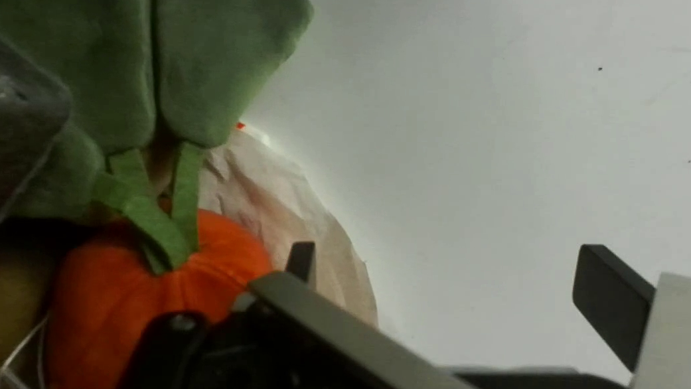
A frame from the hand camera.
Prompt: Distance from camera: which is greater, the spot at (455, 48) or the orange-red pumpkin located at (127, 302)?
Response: The spot at (455, 48) is deeper.

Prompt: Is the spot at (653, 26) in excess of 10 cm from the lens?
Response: yes

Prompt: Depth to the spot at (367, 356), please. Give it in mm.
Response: Somewhere near 84 mm.

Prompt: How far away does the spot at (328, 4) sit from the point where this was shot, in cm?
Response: About 21.5 cm from the camera.

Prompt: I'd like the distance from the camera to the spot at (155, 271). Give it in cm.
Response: Looks like 15.4 cm.

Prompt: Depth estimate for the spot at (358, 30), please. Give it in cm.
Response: Roughly 21.3 cm from the viewpoint.

